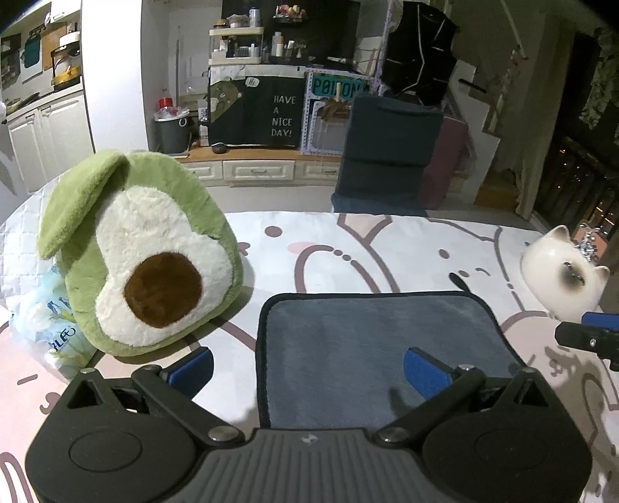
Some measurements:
Please tell me whether the point at x=404, y=100 or the cartoon-print tabletop at x=348, y=247 is farther from the camera.
the point at x=404, y=100
Please tell me whether the point at x=204, y=370 or the avocado plush at x=143, y=255 is farther from the camera.
the avocado plush at x=143, y=255
Please tell me whether the point at x=546, y=302 or the point at x=478, y=186 is farther from the camera.
the point at x=478, y=186
Please tell me whether the point at x=252, y=126 or the point at x=473, y=219 is farther from the camera.
the point at x=473, y=219
